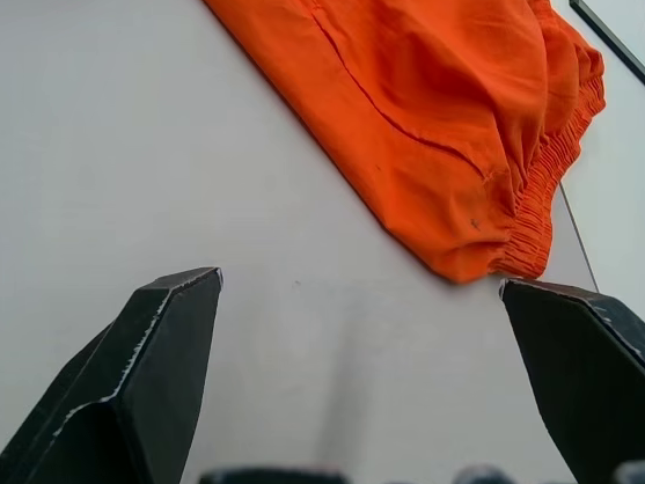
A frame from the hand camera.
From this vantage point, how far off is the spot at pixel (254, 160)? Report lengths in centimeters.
19.0

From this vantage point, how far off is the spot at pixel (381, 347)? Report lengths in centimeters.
18.2

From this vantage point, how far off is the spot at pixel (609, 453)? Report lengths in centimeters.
6.5

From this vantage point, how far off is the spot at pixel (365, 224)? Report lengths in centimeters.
20.6

